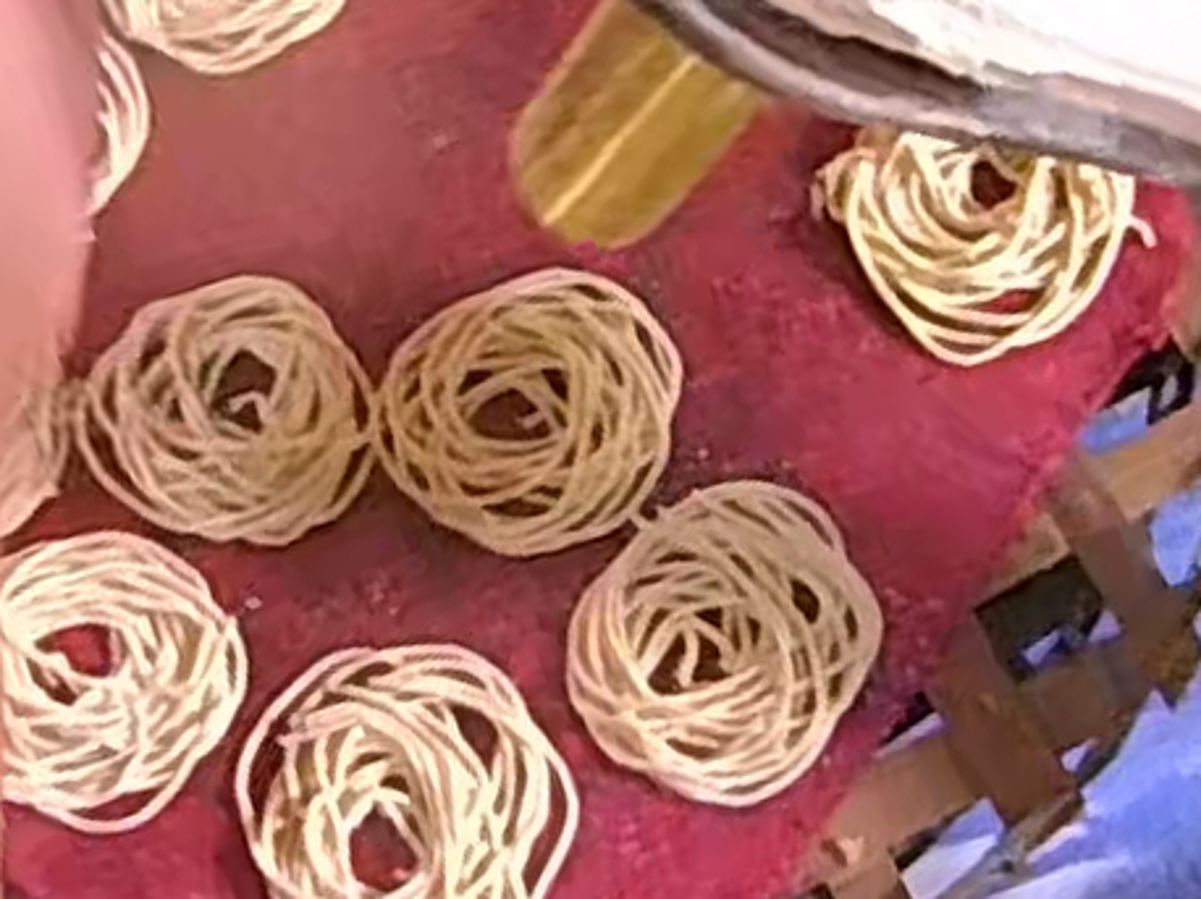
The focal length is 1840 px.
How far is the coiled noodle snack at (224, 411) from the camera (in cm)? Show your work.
Edge pixels: (76, 411), (371, 411)
Actual size ≈ 7.3 cm
Apparent size = 371 - 76 = 295 px
Depth = focal length × actual size / apparent size = 1840 × 7.3 / 295 = 45.5 cm
